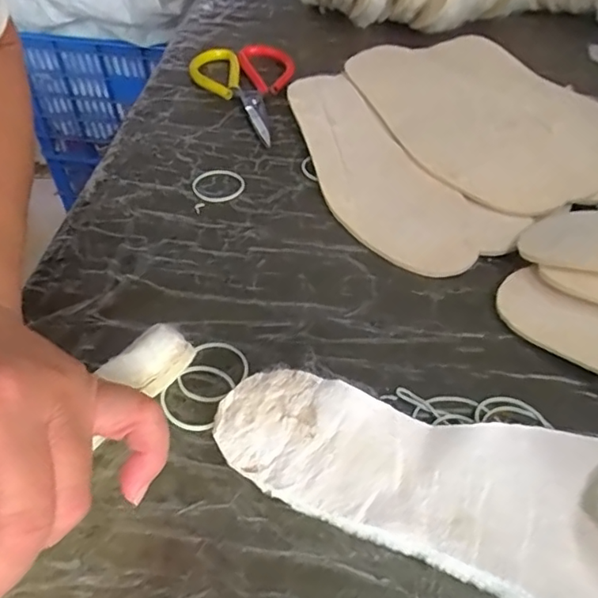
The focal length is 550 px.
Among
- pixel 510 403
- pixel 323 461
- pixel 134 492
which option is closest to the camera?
pixel 134 492

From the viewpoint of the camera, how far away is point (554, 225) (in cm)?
39.5

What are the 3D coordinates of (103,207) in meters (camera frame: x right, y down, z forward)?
(-0.149, -0.069, 0.421)

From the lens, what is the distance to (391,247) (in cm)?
39.8

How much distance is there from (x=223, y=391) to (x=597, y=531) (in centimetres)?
19.8

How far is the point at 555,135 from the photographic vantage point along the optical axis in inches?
17.61

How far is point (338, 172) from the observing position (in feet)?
1.455

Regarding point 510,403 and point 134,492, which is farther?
point 510,403

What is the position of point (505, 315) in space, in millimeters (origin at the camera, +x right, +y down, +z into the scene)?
(133, 10, 358)

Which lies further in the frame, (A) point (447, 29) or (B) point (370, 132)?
(A) point (447, 29)

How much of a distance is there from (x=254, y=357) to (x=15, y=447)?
6.70 inches

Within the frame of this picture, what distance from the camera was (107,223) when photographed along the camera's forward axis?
0.411 metres

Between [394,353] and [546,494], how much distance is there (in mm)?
113

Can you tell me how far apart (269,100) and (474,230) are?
0.855 feet

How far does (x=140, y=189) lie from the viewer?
43.9 cm

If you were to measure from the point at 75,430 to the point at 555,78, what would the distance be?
21.70 inches

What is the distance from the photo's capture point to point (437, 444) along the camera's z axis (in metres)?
0.277

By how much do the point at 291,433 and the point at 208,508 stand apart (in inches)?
2.12

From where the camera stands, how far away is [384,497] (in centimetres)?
25.8

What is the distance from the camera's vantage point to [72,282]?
36.6 centimetres

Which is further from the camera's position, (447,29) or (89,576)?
(447,29)

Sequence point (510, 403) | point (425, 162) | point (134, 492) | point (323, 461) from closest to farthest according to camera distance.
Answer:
point (134, 492)
point (323, 461)
point (510, 403)
point (425, 162)

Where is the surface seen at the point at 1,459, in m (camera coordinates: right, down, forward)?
(-0.093, 0.050, 0.173)
